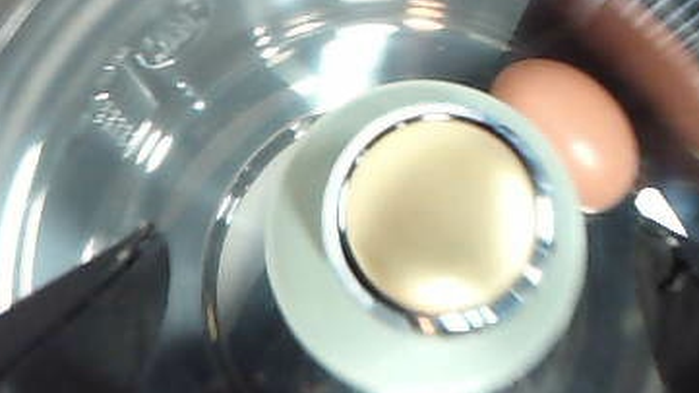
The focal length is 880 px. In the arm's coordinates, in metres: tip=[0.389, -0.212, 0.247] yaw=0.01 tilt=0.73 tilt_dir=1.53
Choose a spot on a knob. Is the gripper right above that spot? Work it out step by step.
Knob: pixel (436, 235)
Spot straight below the gripper: (393, 286)
Gap right in the picture ≈ 0.008 m
Gap up in the picture ≈ 0.010 m
Picture right, in the arm's axes = (cos(yaw), sin(yaw)) = (cos(0.01), sin(0.01)) = (1.000, 0.010)
Picture up, in the arm's axes = (-sin(yaw), cos(yaw)) = (-0.010, 1.000)
Move = gap right × picture right + gap up × picture up = 0.008 × (1.000, 0.010) + 0.010 × (-0.010, 1.000) = (0.008, 0.010) m
Target = tip + move = (0.389, -0.212) + (0.008, 0.010) = (0.397, -0.202) m
Length of the move = √(0.008² + 0.010²) = 0.013 m
Lined up (within 0.02 m)? 0.013 < 0.02, so yes
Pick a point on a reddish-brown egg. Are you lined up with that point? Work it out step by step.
Reddish-brown egg: pixel (572, 126)
Spot straight below the gripper: (393, 286)
Gap right in the picture ≈ 0.062 m
Gap up in the picture ≈ 0.065 m
Picture right, in the arm's axes = (cos(yaw), sin(yaw)) = (cos(0.01), sin(0.01)) = (1.000, 0.010)
Picture up, in the arm's axes = (-sin(yaw), cos(yaw)) = (-0.010, 1.000)
Move = gap right × picture right + gap up × picture up = 0.062 × (1.000, 0.010) + 0.065 × (-0.010, 1.000) = (0.061, 0.066) m
Target = tip + move = (0.389, -0.212) + (0.061, 0.066) = (0.450, -0.146) m
Length of the move = √(0.061² + 0.066²) = 0.090 m
Lined up (within 0.02 m)? 0.090 ≥ 0.02, so no
